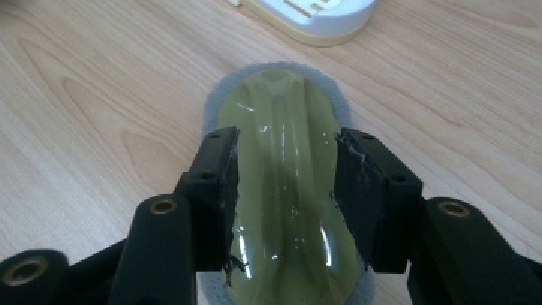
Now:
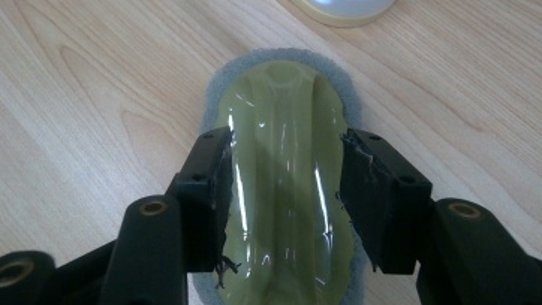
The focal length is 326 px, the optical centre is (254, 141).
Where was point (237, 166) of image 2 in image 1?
[241, 167]
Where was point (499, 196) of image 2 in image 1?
[489, 184]
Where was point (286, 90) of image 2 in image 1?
[280, 92]
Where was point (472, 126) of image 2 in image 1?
[453, 123]
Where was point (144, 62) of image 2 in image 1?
[143, 87]
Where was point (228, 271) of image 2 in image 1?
[235, 270]
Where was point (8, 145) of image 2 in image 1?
[9, 173]
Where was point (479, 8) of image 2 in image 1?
[442, 23]
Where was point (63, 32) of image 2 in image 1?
[66, 66]
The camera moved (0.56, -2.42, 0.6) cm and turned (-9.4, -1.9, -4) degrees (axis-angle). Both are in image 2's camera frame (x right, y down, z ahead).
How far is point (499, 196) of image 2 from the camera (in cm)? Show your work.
Match in image 1: (489, 184)
Lens distortion: small
Without the rotation = (489, 184) rotated by (9.4, 1.9, 4) degrees = (501, 148)
Shift in y = 148 − 196 = -48 px
Pixels from centre = 148 − 141 = 7 px
Depth = (focal length × move down − pixels from centre × move ahead) / shift = (326 × (-2.42) − 7 × 0.6) / (-48) = (-788.92 − 4.2) / (-48) = -793.12 / (-48) = 16.5 cm
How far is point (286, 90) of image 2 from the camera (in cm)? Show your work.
Match in image 1: (280, 92)
Lens distortion: small
Without the rotation = (280, 92) rotated by (9.4, 1.9, 4) degrees = (298, 38)
Shift in y = 38 − 90 = -52 px
Pixels from centre = 38 − 141 = -103 px
Depth = (focal length × move down − pixels from centre × move ahead) / shift = (326 × (-2.42) − (-103) × 0.6) / (-52) = (-788.92 − (-61.8)) / (-52) = -727.12 / (-52) = 14.0 cm
